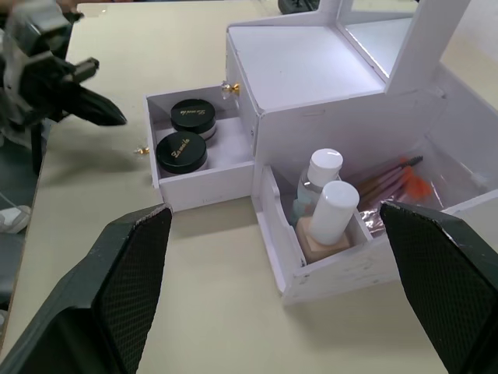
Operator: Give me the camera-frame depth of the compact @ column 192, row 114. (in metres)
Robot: It's 0.355 m away.
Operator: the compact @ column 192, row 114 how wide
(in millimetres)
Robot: I'd estimate 50 mm.
